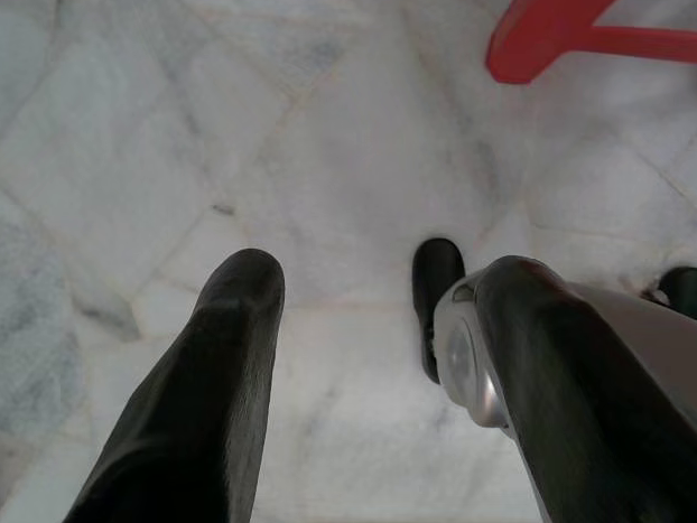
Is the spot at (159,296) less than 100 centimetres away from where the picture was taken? Yes
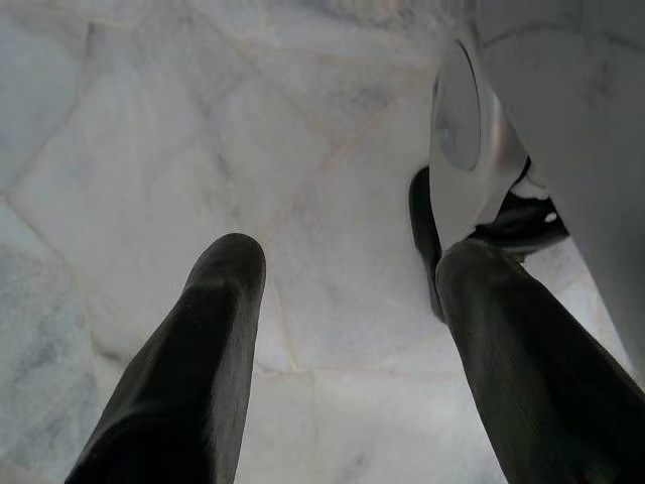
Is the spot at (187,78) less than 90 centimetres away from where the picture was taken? Yes
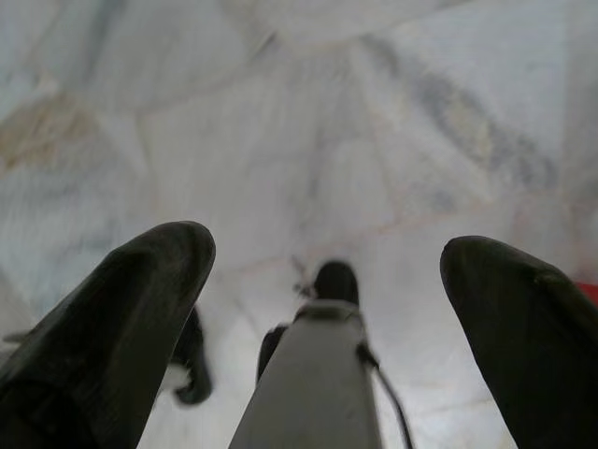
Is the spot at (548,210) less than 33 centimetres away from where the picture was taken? No
